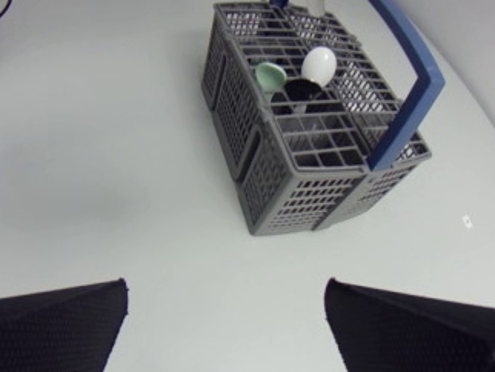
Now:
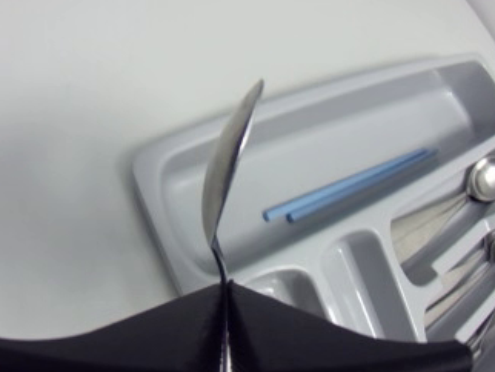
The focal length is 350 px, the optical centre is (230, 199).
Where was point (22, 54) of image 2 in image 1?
out of view
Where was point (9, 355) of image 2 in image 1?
on the gripper
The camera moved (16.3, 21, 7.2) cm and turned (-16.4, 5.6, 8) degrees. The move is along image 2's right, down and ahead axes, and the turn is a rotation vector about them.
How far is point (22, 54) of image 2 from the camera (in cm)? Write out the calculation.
Same point in image 1: out of view, so can't triangulate
Depth by eye ≈ 22.0 cm
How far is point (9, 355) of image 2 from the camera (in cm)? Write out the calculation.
Same point in image 1: it moves with the camera, so can't triangulate
Depth by eye ≈ 3.7 cm
